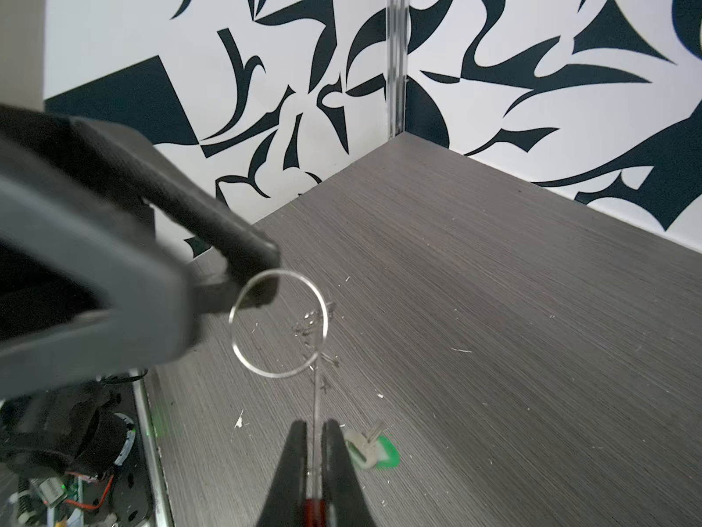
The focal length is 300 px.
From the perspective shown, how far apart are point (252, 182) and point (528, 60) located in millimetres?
531

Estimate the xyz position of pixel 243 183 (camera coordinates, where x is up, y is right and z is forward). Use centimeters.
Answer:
(16.1, -23.6, 61.4)

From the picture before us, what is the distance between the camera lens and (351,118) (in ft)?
2.33

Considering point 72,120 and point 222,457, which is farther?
point 222,457

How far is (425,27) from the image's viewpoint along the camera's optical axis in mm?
621

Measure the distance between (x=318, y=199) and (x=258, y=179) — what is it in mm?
141

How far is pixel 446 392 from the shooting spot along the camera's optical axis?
36.1cm

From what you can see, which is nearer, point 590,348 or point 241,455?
point 241,455

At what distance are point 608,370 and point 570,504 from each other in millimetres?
146

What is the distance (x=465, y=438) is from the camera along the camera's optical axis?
0.33 m

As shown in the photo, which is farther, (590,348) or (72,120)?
(590,348)

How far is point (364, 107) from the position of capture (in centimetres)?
71.9

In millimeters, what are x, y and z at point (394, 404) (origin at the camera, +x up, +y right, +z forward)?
(-156, 48, 356)

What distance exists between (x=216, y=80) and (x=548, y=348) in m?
0.62

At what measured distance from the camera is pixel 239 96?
1.716ft

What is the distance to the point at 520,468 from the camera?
0.31 m

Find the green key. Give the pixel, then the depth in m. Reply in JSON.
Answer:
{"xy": [385, 455], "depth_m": 0.323}

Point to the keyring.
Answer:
[325, 328]

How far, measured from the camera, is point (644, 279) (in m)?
0.44
